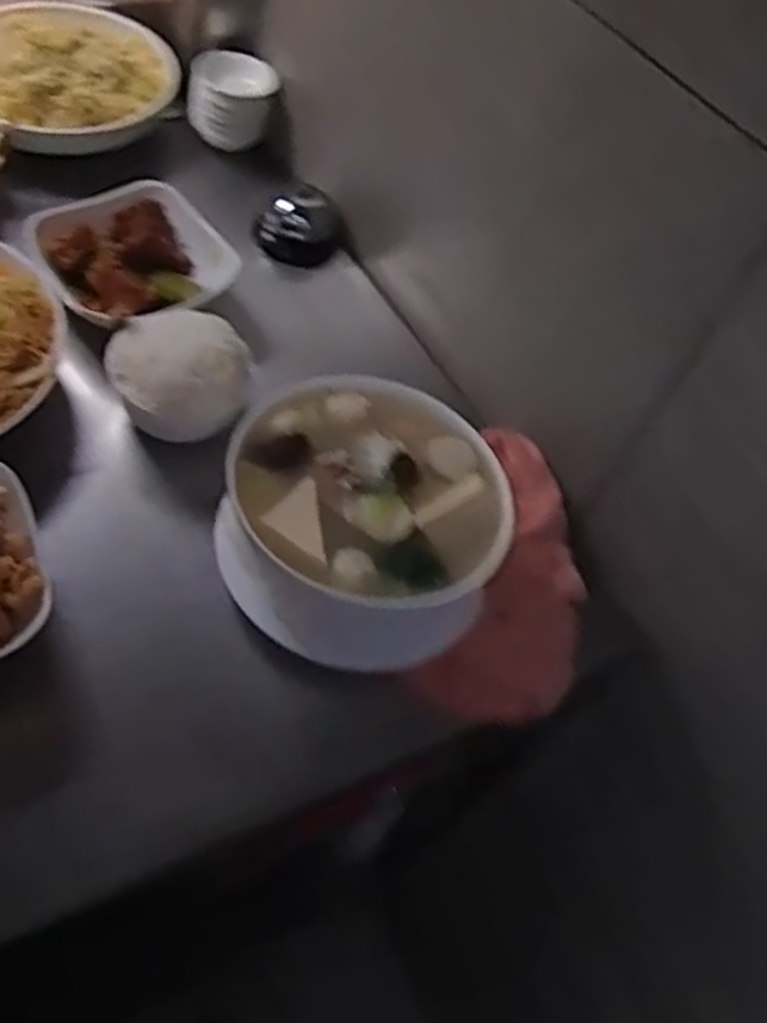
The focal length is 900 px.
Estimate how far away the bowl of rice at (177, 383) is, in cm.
70.7
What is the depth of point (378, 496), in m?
0.588
